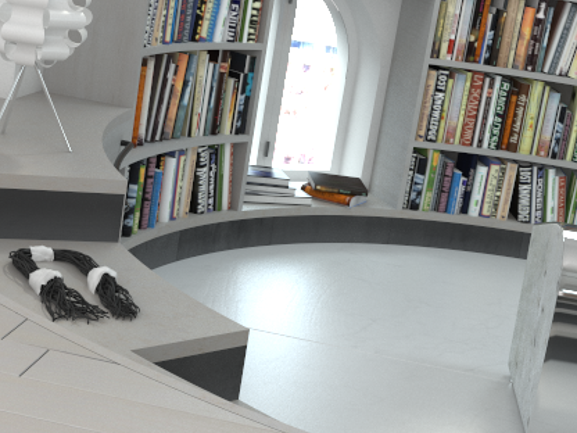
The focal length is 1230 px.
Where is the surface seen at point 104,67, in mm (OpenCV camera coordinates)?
(-647, -525, 4335)

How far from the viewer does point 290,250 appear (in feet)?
18.0

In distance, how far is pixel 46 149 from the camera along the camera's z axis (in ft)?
11.4

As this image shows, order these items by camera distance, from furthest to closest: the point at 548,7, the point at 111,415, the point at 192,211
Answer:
the point at 548,7 > the point at 192,211 > the point at 111,415

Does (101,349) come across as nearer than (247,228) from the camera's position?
Yes

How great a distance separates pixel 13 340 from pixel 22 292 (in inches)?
30.7

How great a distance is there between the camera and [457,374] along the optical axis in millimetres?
4265

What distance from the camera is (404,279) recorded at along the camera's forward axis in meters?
5.31

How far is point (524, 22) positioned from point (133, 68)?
2.22 metres

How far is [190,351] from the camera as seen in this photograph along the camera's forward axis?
269 centimetres

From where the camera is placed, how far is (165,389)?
1.94m

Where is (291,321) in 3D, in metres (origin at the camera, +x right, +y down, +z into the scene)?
(0.01, 0.39, 4.53)

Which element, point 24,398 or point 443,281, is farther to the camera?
point 443,281

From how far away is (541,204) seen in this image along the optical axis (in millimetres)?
5968

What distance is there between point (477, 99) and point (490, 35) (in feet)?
0.99

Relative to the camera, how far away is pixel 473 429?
12.5 ft

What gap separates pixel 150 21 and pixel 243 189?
1098 mm

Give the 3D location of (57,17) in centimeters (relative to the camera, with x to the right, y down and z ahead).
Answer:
(-61, -53, 327)

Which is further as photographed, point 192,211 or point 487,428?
point 192,211

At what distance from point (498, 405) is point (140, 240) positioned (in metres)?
1.53

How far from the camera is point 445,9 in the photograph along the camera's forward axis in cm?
562

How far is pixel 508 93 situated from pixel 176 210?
1.80 metres

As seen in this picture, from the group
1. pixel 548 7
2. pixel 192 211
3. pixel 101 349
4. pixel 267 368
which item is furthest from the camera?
pixel 548 7
